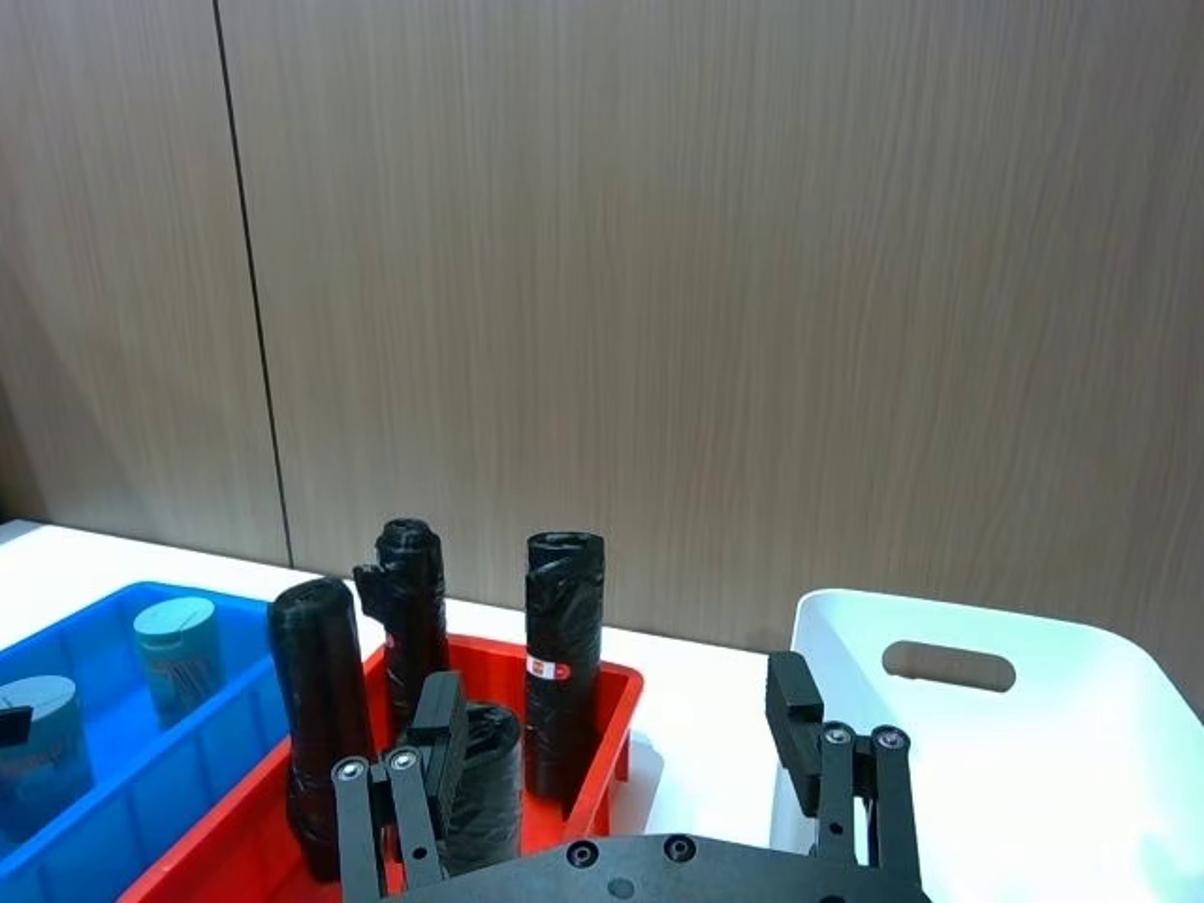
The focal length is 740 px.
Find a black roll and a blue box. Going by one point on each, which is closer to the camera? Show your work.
Black roll: at (311, 619), depth ~ 35.3 cm
Blue box: at (160, 776), depth ~ 39.7 cm
Comparison: 35.3 < 39.7
Closer: black roll
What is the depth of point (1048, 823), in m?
0.436
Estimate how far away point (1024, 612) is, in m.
0.545
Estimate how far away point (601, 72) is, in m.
0.523
